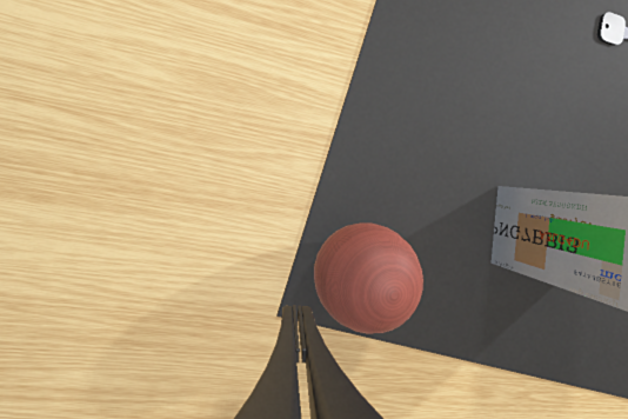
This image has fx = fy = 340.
(1) How far must the end effector move forward until its tips are level with the key in millimetres?
Solution: 135
(2) Tell me if the tool tip is pointed at the ball with no more than 20 millimeters of miss. Yes or no?
Solution: no
(3) Which is closer to the gripper's fingertips, point (285, 95) or the box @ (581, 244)?
Solution: point (285, 95)
